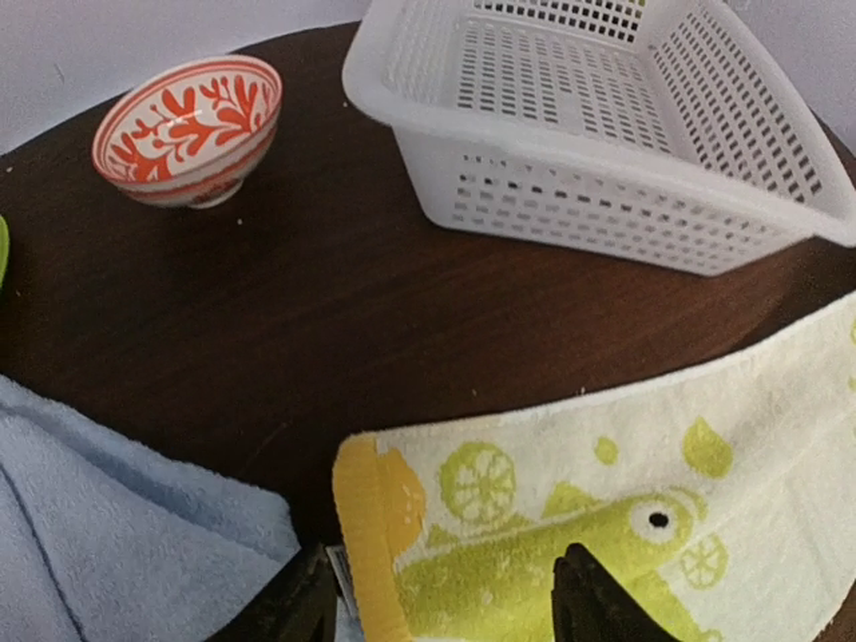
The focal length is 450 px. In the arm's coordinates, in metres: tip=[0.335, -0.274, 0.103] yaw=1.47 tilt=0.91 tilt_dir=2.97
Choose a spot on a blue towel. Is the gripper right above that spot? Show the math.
Blue towel: pixel (129, 545)
Spot straight below the gripper: (425, 561)
Gap right in the picture ≈ -0.117 m
Gap up in the picture ≈ -0.008 m (measured parallel to the ground, though from here the point appears above the landing spot)
Picture right, in the arm's axes = (cos(yaw), sin(yaw)) = (cos(1.47), sin(1.47)) = (0.101, 0.995)
Picture up, in the arm's axes = (-sin(yaw), cos(yaw)) = (-0.995, 0.101)
Move = gap right × picture right + gap up × picture up = -0.117 × (0.101, 0.995) + (-0.008) × (-0.995, 0.101) = (-0.004, -0.117) m
Target = tip + move = (0.335, -0.274) + (-0.004, -0.117) = (0.331, -0.391) m
Distance to move = √((-0.004)² + (-0.117)²) = 0.117 m
Lined up (within 0.02 m)? 0.117 ≥ 0.02, so no
